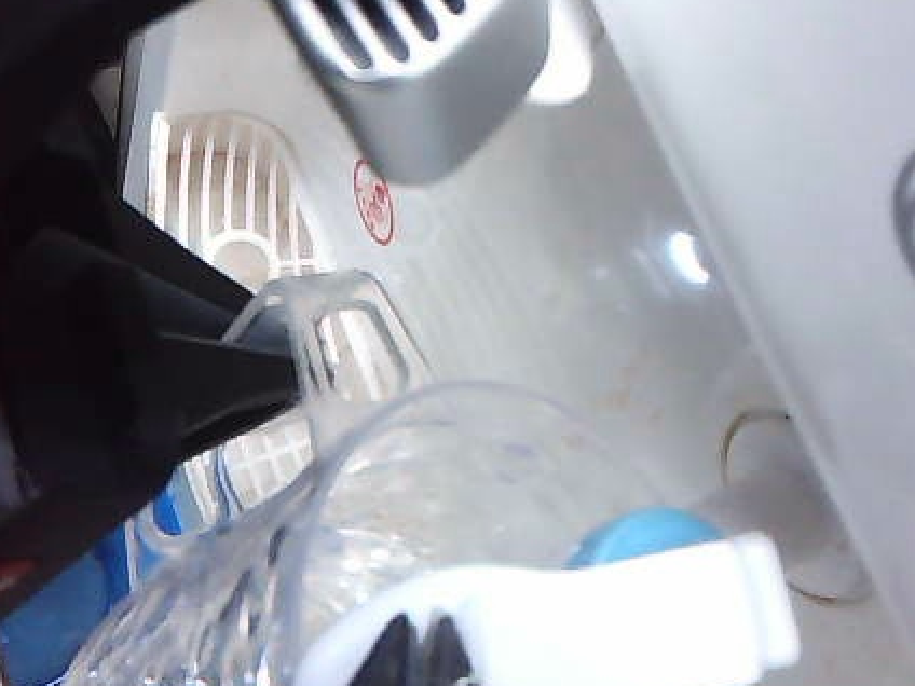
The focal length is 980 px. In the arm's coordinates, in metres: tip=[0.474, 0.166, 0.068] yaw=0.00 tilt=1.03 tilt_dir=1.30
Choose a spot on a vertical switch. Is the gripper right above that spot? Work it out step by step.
Vertical switch: pixel (611, 630)
Going straight down, the gripper lands at: (411, 642)
Gap right in the image ≈ 0.020 m
Gap up in the image ≈ 0.001 m
Image right, in the arm's axes = (cos(yaw), sin(yaw)) = (cos(0.00), sin(0.00)) = (1.000, 0.000)
Image up, in the arm's axes = (-sin(yaw), cos(yaw)) = (0.000, 1.000)
Move = gap right · image right + gap up · image up = 0.020 · (1.000, 0.000) + 0.001 · (0.000, 1.000) = (0.020, 0.001) m
Target = tip + move = (0.474, 0.166) + (0.020, 0.001) = (0.494, 0.167) m
Distance to move = √(0.020² + 0.001²) = 0.02002 m
Lined up (within 0.02 m)? 0.02002 ≥ 0.02, so no
